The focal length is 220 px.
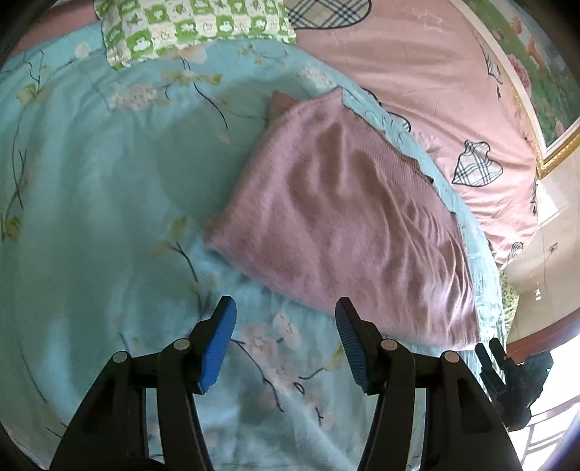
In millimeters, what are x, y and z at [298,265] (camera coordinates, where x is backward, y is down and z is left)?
(-152, 15, -9)

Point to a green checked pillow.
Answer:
(192, 29)

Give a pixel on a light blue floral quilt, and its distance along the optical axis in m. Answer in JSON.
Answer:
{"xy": [109, 217], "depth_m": 0.107}

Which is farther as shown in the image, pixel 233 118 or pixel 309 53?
pixel 309 53

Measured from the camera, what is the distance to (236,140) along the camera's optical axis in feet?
0.633

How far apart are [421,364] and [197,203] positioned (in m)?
0.158

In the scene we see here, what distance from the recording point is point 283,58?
11.44 inches

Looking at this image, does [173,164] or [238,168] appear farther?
[238,168]

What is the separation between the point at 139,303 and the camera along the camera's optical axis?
0.326 ft

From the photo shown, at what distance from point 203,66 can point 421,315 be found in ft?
1.352

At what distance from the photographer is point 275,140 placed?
18.9cm

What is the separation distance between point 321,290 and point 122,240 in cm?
13.6

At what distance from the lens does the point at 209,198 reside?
6.05 inches

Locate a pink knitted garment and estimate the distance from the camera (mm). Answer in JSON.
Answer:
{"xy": [344, 224], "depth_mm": 192}

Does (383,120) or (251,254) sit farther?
(383,120)

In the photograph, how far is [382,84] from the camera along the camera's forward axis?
14.70 inches

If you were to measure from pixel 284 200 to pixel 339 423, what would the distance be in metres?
0.178

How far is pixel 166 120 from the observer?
0.528 ft

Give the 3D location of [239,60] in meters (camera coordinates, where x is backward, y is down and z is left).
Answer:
(-0.246, -0.272, 0.068)

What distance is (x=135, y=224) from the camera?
116mm
